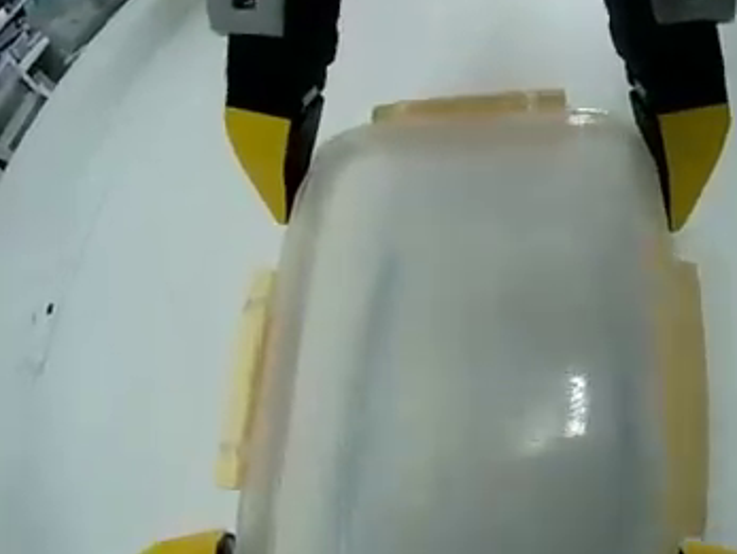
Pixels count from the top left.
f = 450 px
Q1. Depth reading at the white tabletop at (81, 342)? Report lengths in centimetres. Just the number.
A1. 28.6

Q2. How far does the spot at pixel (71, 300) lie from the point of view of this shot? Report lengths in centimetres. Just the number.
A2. 31.7

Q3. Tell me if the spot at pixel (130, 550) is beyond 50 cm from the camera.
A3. no

